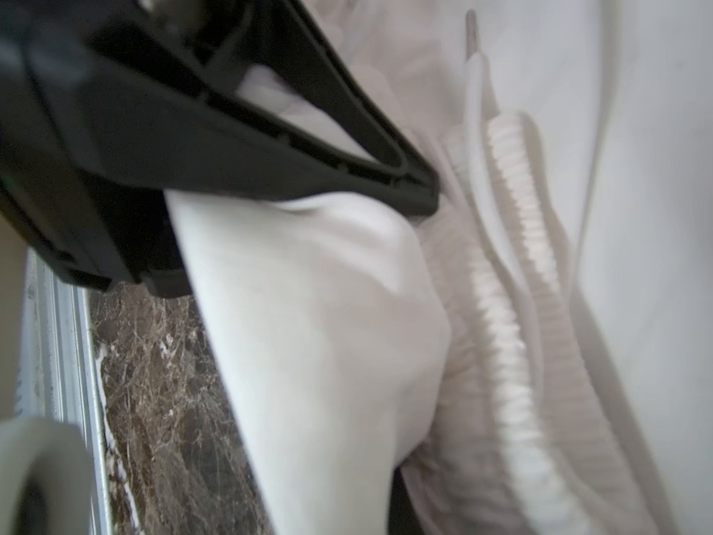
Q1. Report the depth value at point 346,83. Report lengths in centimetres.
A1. Estimated at 8.7cm.

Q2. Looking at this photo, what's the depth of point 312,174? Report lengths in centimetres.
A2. Depth: 7.0cm.

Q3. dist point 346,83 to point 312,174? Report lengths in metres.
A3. I get 0.035m.

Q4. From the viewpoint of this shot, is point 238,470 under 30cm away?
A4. Yes

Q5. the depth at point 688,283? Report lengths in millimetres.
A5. About 70mm.

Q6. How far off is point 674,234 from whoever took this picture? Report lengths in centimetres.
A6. That's 7.2cm.

